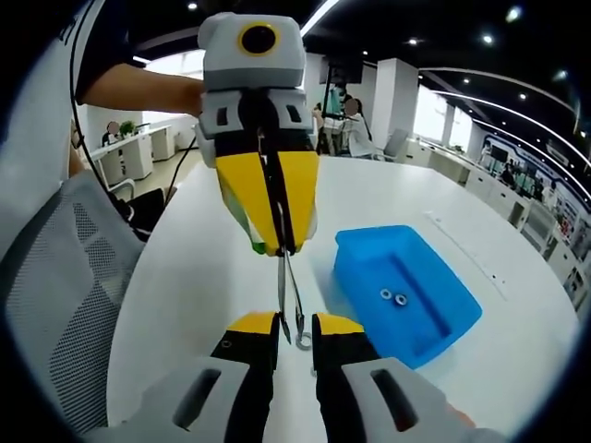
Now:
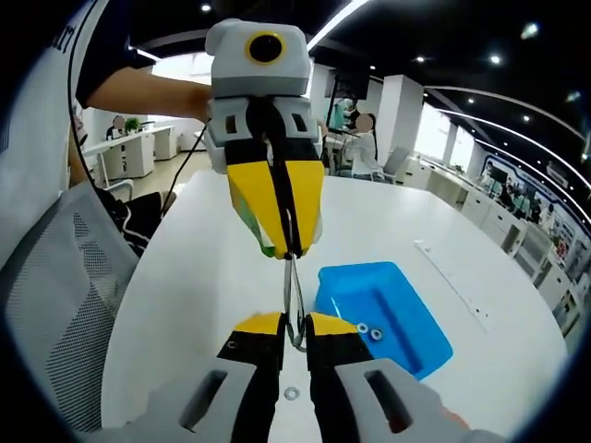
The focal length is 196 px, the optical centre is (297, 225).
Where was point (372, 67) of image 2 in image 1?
[365, 53]
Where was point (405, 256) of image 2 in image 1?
[417, 225]
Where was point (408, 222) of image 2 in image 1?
[415, 196]
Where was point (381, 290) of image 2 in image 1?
[401, 255]
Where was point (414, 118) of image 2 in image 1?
[410, 100]
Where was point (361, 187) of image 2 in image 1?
[363, 166]
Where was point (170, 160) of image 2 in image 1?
[168, 160]
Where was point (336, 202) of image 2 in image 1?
[342, 179]
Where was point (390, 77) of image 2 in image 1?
[383, 62]
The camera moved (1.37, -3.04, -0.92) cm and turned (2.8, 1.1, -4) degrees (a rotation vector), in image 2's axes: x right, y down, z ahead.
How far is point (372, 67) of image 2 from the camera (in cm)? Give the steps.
Same point in image 1: (365, 53)
Lens distortion: too large to triangulate
Depth ~ 296.4 cm
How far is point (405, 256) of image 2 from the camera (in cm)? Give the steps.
Same point in image 1: (417, 225)
Lens distortion: too large to triangulate
Depth ~ 36.6 cm
